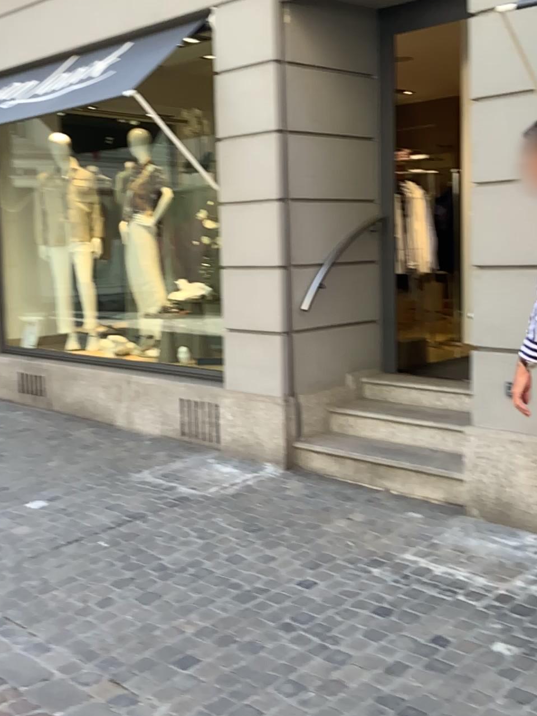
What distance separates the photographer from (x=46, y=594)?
381 centimetres

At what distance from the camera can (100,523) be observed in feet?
15.2

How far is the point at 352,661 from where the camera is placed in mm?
3179

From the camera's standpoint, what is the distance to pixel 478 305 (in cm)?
447

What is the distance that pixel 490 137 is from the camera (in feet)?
14.0

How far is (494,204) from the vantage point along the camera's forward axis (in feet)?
14.1

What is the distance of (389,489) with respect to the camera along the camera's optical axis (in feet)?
16.4

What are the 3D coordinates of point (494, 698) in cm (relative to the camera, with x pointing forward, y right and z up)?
(292, 72, -109)

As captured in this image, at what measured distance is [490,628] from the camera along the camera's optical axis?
3381mm

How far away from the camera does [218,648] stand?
330cm

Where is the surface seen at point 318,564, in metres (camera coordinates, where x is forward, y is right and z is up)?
(4.02, 0.22, -0.92)
